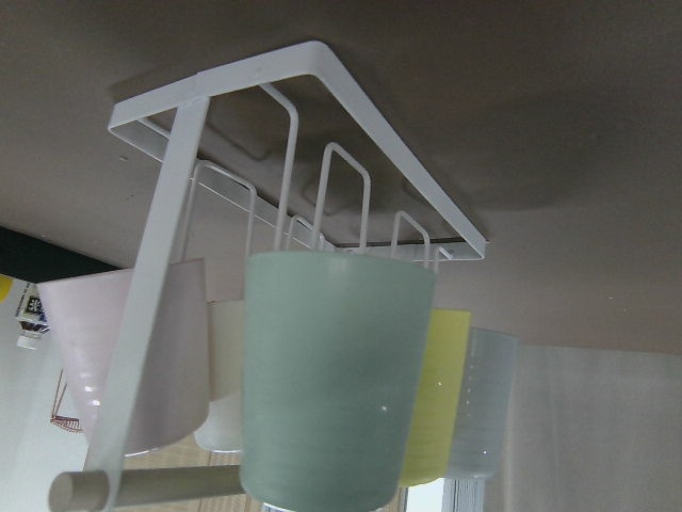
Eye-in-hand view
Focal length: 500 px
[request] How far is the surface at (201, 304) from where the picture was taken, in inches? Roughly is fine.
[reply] Approximately 10 in.
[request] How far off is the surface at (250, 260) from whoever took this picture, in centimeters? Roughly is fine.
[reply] Approximately 18 cm.
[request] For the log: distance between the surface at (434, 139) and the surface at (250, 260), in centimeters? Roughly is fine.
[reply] Approximately 12 cm.
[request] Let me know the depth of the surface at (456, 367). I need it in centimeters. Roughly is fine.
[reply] Approximately 24 cm.
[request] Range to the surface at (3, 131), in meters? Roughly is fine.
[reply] Approximately 0.30 m.
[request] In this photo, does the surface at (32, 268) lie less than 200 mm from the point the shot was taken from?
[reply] No.
